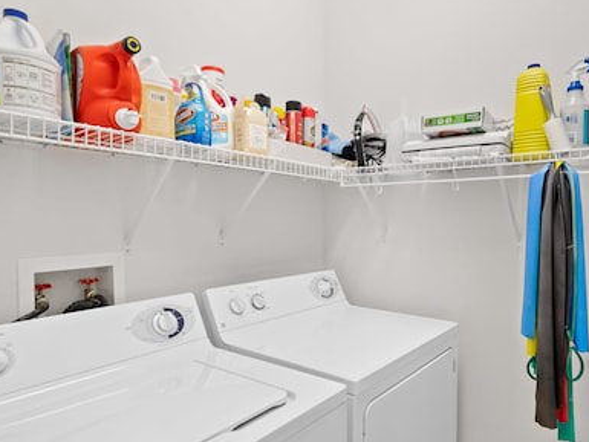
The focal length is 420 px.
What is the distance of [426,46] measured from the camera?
6.54 ft

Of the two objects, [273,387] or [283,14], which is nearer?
[273,387]

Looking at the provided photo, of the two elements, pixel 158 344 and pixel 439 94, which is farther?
pixel 439 94

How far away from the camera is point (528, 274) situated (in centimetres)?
129

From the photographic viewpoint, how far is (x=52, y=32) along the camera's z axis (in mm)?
1419

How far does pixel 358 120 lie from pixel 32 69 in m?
1.30

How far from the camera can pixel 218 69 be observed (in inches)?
63.5

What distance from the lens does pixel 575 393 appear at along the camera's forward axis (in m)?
1.52

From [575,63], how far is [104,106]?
1.64 metres

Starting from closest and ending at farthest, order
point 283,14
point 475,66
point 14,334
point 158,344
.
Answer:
1. point 14,334
2. point 158,344
3. point 475,66
4. point 283,14

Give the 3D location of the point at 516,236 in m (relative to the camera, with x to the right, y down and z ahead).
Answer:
(0.94, 0.06, 1.67)

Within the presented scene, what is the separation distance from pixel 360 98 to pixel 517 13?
2.77 feet

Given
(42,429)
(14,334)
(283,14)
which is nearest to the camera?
(42,429)

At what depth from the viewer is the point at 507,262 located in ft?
5.59

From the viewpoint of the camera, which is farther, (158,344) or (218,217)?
(218,217)

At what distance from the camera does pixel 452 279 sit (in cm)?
188

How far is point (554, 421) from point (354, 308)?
981mm

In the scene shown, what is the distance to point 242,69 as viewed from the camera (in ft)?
6.49

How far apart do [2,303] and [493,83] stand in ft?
6.35

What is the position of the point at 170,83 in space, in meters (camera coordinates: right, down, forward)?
(-0.38, -0.43, 1.40)

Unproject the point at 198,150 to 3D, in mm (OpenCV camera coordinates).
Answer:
(-296, -225, 1406)

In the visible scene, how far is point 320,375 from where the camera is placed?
47.4 inches

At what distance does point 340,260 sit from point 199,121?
1.17 meters
